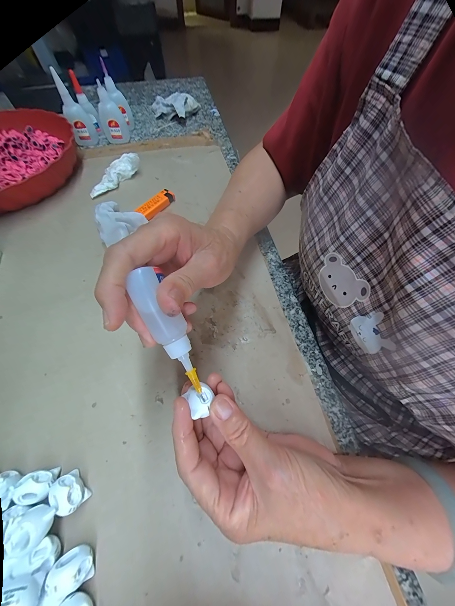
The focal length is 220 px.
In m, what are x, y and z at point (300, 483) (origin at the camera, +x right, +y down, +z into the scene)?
(0.042, 0.105, 0.127)

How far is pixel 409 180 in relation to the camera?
138 mm

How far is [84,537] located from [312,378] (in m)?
0.226

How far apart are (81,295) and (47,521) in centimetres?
20.3

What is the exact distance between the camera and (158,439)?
0.630 ft

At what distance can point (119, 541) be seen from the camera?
164 millimetres

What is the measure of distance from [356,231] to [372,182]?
0.034m

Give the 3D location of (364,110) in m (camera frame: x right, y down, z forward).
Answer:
(0.101, -0.142, 0.163)

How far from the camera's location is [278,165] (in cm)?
28.5

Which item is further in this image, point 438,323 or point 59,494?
point 59,494

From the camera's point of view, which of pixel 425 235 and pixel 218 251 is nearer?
pixel 425 235

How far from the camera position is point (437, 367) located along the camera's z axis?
5.62 inches

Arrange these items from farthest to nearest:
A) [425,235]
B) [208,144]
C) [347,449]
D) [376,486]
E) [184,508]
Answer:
[208,144], [347,449], [184,508], [376,486], [425,235]

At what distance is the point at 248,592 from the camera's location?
151 millimetres

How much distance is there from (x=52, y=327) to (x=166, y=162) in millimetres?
330

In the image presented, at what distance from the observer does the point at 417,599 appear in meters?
0.157

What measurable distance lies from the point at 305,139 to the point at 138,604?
1.361ft

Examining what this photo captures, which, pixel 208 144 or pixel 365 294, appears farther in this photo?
pixel 208 144

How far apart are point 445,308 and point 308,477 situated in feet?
0.423

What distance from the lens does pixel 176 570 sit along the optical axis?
157 millimetres

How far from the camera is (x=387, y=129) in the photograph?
0.151m

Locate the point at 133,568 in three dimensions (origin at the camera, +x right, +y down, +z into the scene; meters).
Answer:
(-0.068, 0.191, 0.159)

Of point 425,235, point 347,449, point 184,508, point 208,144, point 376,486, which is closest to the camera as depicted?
point 425,235
